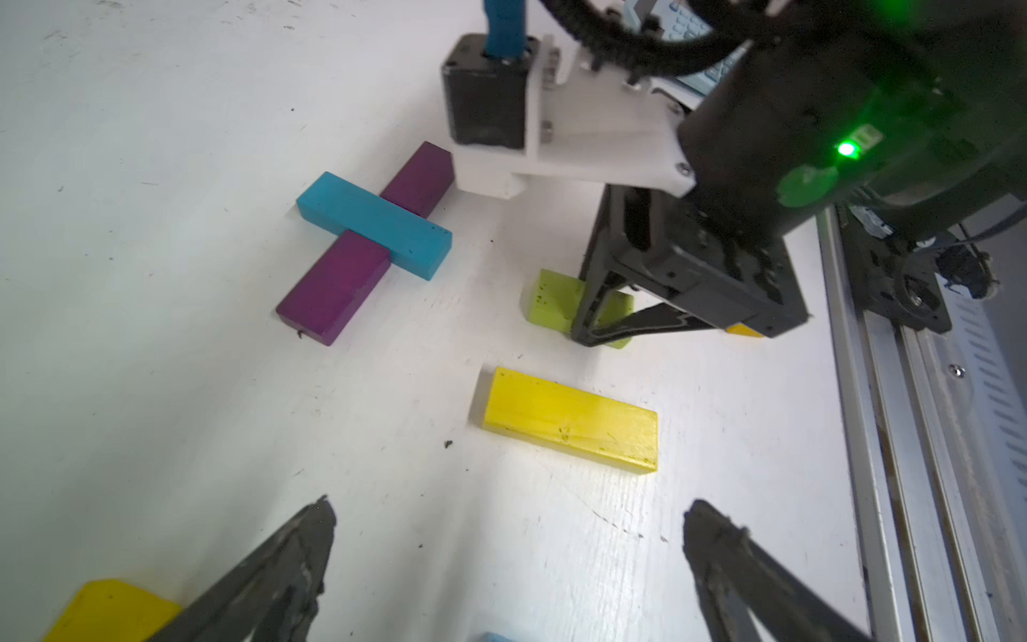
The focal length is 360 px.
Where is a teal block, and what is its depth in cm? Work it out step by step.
Position in the image: (337, 206)
Edge pixels: (306, 190), (443, 258)
Apparent span = √((443 - 306)² + (258 - 190)²) = 153 px
Physical span ≈ 9.3 cm
Distance = focal length × physical span / apparent span = 360 × 9.3 / 153 = 21.9 cm
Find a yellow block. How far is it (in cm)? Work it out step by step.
Position in the image: (568, 420)
Edge pixels: (488, 397), (657, 445)
Apparent span = √((657 - 488)² + (445 - 397)²) = 176 px
Physical span ≈ 9.0 cm
Distance = focal length × physical span / apparent span = 360 × 9.0 / 176 = 18.4 cm
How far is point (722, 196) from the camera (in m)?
0.12
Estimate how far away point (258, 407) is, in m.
0.17
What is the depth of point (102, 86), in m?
0.25
